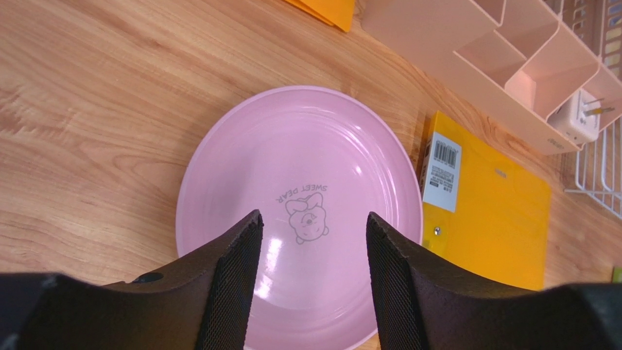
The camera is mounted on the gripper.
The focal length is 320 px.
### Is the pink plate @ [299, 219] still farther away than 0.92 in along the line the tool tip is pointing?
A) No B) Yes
B)

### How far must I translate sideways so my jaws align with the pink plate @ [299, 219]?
Left: 0.5 in.

